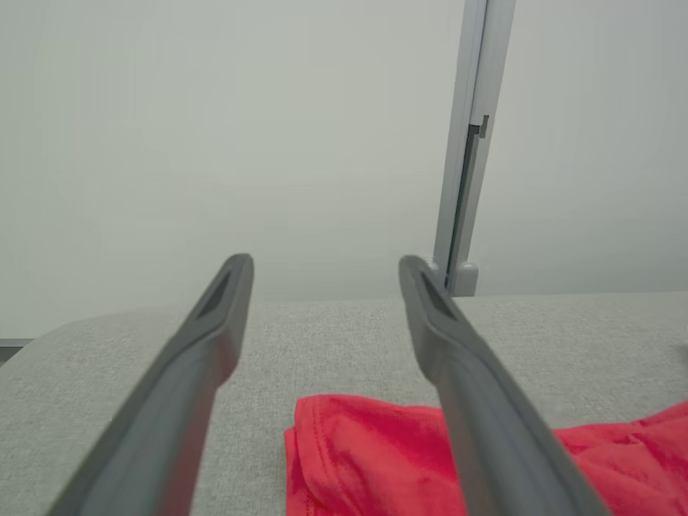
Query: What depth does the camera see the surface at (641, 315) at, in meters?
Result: 0.381 m
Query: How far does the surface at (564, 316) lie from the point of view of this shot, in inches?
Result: 14.9 in
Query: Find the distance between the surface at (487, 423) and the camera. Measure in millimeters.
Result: 63 mm
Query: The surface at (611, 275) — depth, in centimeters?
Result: 72.8 cm
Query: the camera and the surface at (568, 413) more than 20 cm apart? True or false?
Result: True
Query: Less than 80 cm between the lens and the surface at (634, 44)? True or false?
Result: True
